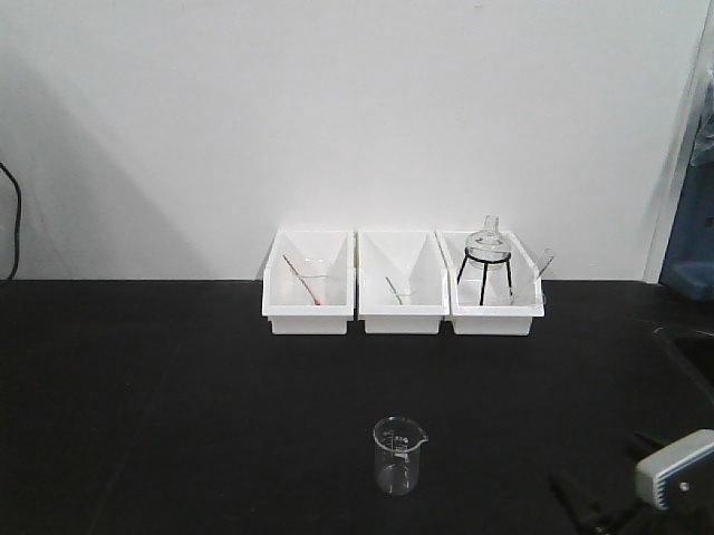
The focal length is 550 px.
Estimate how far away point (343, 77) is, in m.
0.99
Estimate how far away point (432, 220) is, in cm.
110.0
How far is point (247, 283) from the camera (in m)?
1.14
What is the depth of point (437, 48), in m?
0.97
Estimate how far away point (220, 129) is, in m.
1.02
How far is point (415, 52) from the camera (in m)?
0.97
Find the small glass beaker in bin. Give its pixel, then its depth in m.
(311, 269), 1.117 m
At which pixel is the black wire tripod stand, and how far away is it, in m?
(502, 260), 1.047 m
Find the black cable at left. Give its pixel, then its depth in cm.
(18, 208), 107.6 cm
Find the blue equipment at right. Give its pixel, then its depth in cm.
(688, 270), 109.0 cm
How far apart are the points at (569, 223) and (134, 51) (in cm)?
88.5
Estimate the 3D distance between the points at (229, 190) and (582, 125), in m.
0.69
